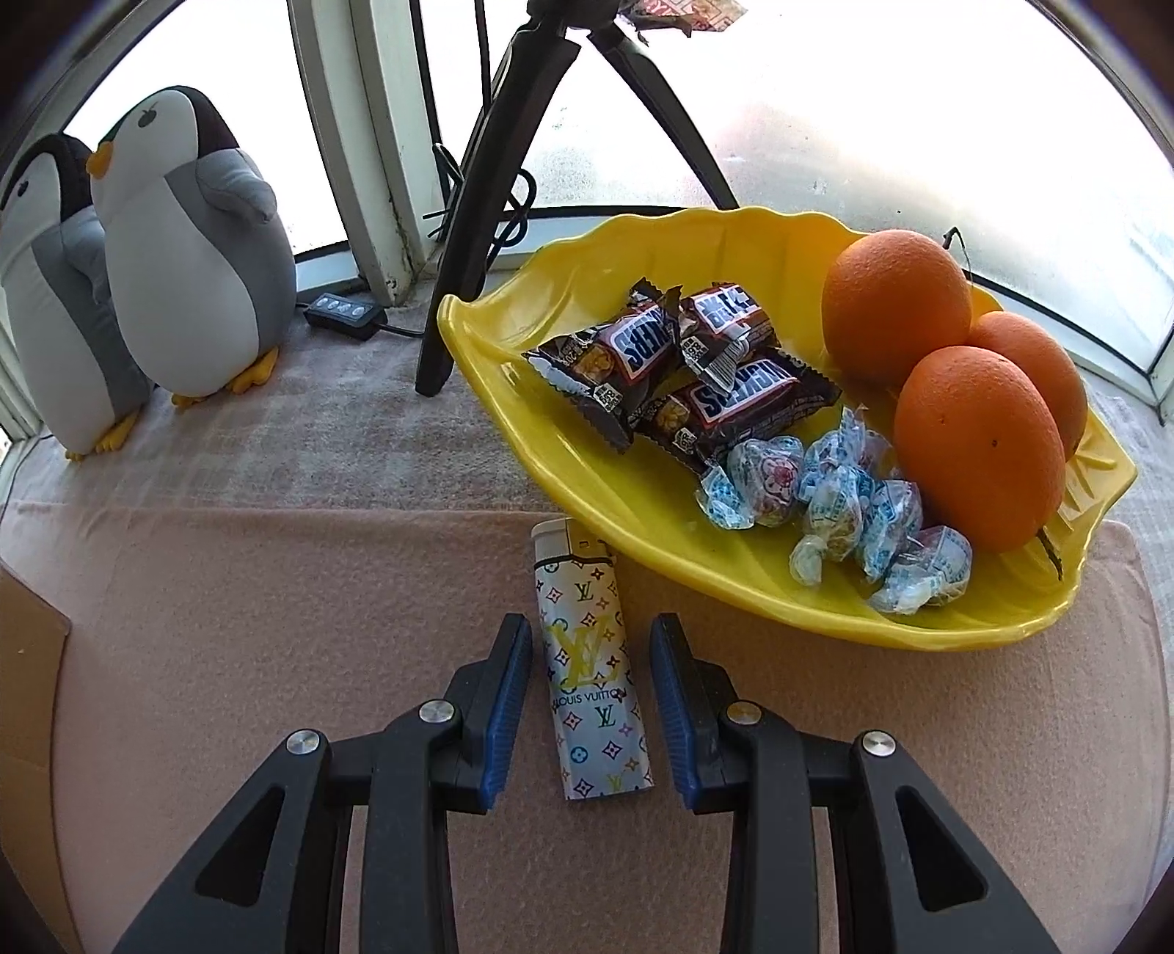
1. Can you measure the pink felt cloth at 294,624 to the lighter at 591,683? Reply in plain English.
Looks like 4.2 in.
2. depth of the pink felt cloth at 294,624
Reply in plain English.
Roughly 5.2 in from the viewpoint.
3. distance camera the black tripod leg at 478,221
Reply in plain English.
Roughly 5.5 in.
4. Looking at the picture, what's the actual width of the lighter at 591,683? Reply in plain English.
It measures about 0.8 in.
